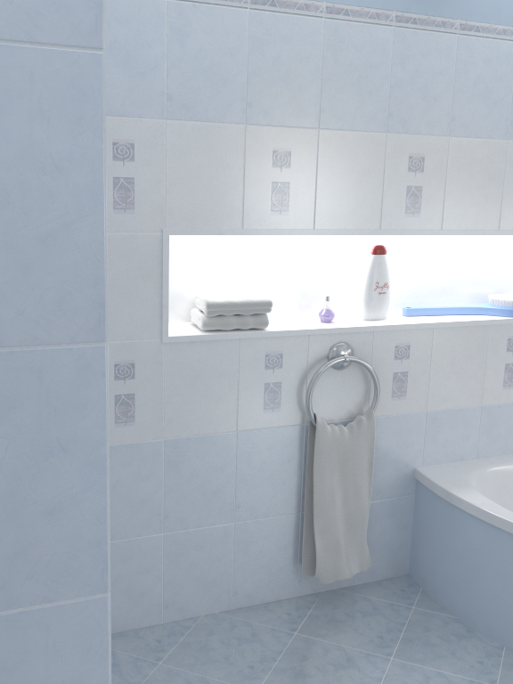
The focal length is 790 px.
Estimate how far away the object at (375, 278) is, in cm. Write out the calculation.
Opposite edges: (377, 245), (376, 320)
Physical size ≈ 27.4 cm
Size in the image = sqrt((377 - 376)^2 + (320 - 245)^2) = 75 px
Depth = focal length * physical size / size in the image = 790 * 27.4 / 75 = 288.6 cm
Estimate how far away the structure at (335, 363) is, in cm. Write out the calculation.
Opposite edges: (345, 343), (314, 426)
Physical size ≈ 31.0 cm
Size in the image = sqrt((345 - 314)^2 + (426 - 343)^2) = 89 px
Depth = focal length * physical size / size in the image = 790 * 31.0 / 89 = 275.2 cm
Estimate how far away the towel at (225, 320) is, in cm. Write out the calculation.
Opposite edges: (190, 319), (268, 324)
Physical size ≈ 26.3 cm
Size in the image = sqrt((268 - 190)^2 + (324 - 319)^2) = 78 px
Depth = focal length * physical size / size in the image = 790 * 26.3 / 78 = 266.4 cm
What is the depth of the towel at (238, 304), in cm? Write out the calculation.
Opposite edges: (194, 305), (272, 305)
Physical size ≈ 26.2 cm
Size in the image = 272 - 194 = 78 px
Depth = focal length * physical size / size in the image = 790 * 26.2 / 78 = 265.4 cm
